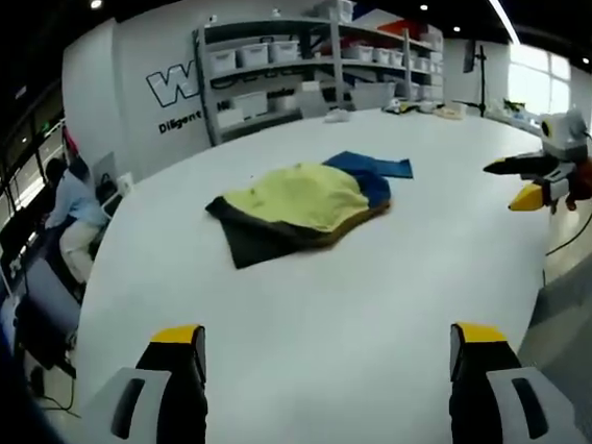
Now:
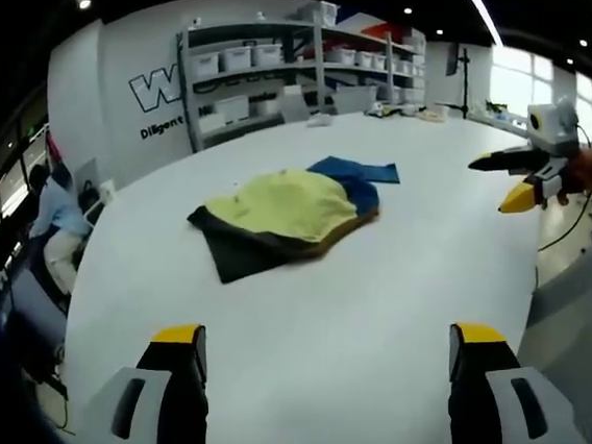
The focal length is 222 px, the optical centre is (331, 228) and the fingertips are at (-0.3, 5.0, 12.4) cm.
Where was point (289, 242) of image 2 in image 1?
[302, 231]
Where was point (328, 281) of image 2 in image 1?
[338, 271]
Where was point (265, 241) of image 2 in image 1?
[279, 230]
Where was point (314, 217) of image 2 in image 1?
[327, 209]
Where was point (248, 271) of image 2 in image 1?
[262, 257]
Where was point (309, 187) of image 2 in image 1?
[323, 180]
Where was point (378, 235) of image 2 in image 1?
[389, 227]
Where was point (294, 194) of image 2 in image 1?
[308, 187]
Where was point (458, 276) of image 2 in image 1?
[465, 272]
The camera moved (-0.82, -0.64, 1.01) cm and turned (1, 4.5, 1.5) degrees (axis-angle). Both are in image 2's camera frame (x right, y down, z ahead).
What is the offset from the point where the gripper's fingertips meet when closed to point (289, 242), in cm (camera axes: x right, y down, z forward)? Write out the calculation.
Match in image 1: (302, 231)
Lens distortion: small
Without the rotation = (302, 231) rotated by (-1, -4.5, -1.5) degrees = (284, 236)
Disparity in y = 236 - 242 = -6 px, too small to triangulate
Depth by eye ≈ 29.0 cm
Right of the camera = (x - centre x) * depth / focal length = (289 - 331) * 29.0 / 222 = -5.5 cm
Down from the camera = (y - centre y) * depth / focal length = (242 - 228) * 29.0 / 222 = 1.8 cm
From the fingertips = (right, down, depth) - fingertips = (-5.5, 1.8, 29.0) - (-0.3, 5.0, 12.4) = (-5.2, -3.2, 16.6) cm
Between the fingers? no
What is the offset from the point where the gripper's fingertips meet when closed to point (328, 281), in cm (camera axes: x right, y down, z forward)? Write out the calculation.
Match in image 1: (338, 271)
Lens distortion: small
Without the rotation = (338, 271) rotated by (-1, -4.5, -1.5) degrees = (322, 275)
Disparity in x = 322 - 328 = -6 px, too small to triangulate
Depth by eye ≈ 24.5 cm
Right of the camera ≈ -0.3 cm
Down from the camera ≈ 6.1 cm
From the fingertips = (right, down, depth) - fingertips = (-0.3, 6.1, 24.5) - (-0.3, 5.0, 12.4) = (0.0, 1.1, 12.1) cm
Between the fingers? no
